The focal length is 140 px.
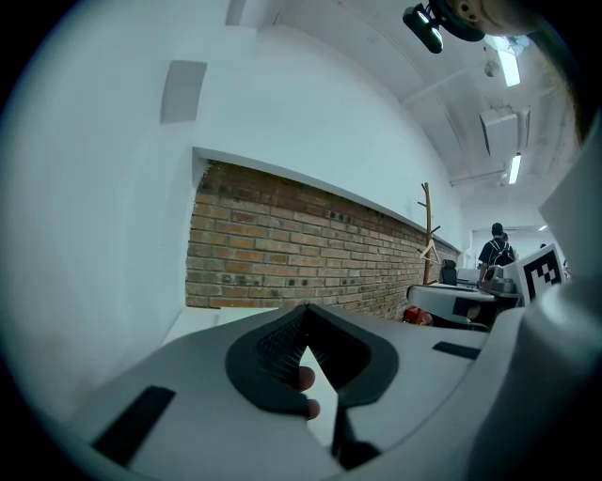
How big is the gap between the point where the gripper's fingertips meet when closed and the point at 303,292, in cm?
68.0

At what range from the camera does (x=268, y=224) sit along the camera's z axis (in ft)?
2.218

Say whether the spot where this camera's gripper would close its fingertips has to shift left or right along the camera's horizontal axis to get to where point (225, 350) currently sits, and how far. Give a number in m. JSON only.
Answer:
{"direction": "left", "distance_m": 0.042}

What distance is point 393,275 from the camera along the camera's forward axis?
3.707ft

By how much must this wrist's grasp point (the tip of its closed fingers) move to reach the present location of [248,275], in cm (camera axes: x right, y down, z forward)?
(-25.7, 12.6, 51.5)

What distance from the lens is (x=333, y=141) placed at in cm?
68.1

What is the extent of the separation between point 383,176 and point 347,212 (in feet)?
1.247

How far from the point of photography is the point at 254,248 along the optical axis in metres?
0.643

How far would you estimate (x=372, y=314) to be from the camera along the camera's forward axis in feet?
3.273

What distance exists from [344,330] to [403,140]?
1.825 m

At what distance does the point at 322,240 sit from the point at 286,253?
0.740 feet

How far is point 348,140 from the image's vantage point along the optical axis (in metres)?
0.733

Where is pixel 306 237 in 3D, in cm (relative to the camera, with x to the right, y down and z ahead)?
(2.0, 0.0, 76.4)

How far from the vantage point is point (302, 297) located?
2.424 feet

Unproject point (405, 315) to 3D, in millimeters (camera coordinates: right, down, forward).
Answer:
(1113, 843, 1222)

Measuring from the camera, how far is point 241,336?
6.1 centimetres

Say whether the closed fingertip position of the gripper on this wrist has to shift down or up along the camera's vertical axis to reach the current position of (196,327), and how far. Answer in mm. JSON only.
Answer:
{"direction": "down", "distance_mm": 271}

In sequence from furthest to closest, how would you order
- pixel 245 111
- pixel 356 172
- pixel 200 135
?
pixel 356 172 → pixel 245 111 → pixel 200 135

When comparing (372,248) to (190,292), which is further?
(372,248)

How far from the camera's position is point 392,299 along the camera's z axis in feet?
3.690

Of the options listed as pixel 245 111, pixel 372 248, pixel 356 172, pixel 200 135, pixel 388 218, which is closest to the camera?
pixel 200 135

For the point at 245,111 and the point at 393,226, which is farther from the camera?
the point at 393,226

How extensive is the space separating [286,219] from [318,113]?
0.633 m

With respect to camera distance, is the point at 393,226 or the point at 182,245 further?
the point at 393,226

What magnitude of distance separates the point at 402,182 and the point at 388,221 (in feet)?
1.139

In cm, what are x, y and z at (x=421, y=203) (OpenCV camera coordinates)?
(97.6, -27.8, 94.9)

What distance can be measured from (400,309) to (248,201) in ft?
5.435
